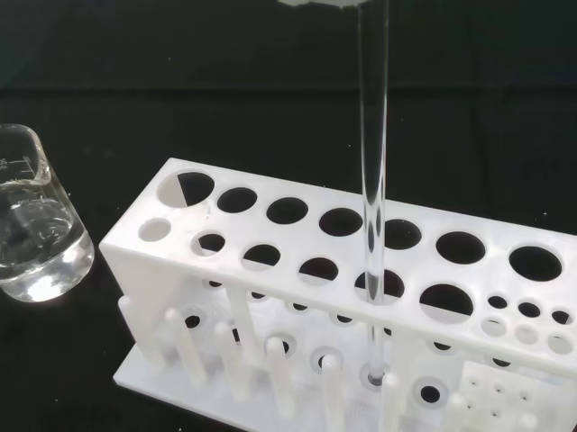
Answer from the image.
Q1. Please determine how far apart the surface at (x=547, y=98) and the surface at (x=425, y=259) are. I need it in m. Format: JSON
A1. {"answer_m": 0.300}

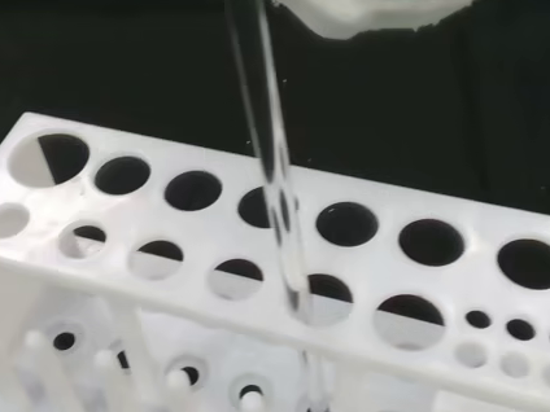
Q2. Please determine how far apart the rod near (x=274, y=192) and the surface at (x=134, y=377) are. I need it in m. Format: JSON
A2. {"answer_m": 0.123}

